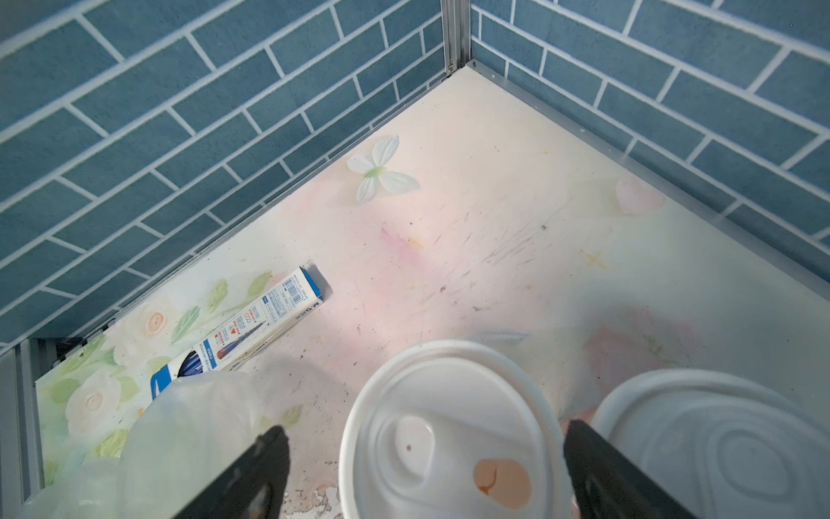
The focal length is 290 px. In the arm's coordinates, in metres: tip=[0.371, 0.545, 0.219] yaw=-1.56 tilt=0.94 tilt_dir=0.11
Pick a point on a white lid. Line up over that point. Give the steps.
White lid: pixel (716, 437)
Where the gripper would land: (447, 431)
Gap right in the picture ≈ 0.098 m
Gap up in the picture ≈ 0.000 m
Picture right, in the arm's axes = (cos(yaw), sin(yaw)) = (cos(-1.56), sin(-1.56)) = (0.011, -1.000)
Picture up, in the arm's axes = (-sin(yaw), cos(yaw)) = (1.000, 0.011)
Move = gap right × picture right + gap up × picture up = 0.098 × (0.011, -1.000) + 0.000 × (1.000, 0.011) = (0.001, -0.098) m
Target = tip + move = (0.371, 0.545) + (0.001, -0.098) = (0.372, 0.447) m
Distance to move = √(0.001² + (-0.098)²) = 0.098 m
Already lined up (within 0.02 m)? 0.098 ≥ 0.02, so no
